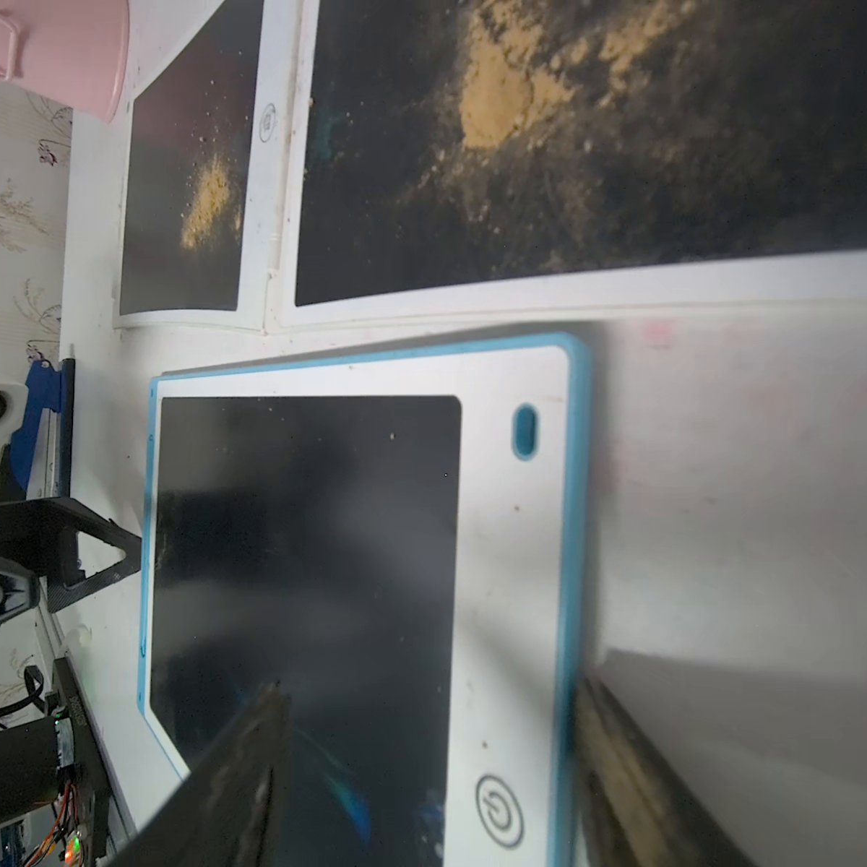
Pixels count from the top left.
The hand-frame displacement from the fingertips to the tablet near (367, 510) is one centimetre to the left, one centimetre up and four centimetres forward.
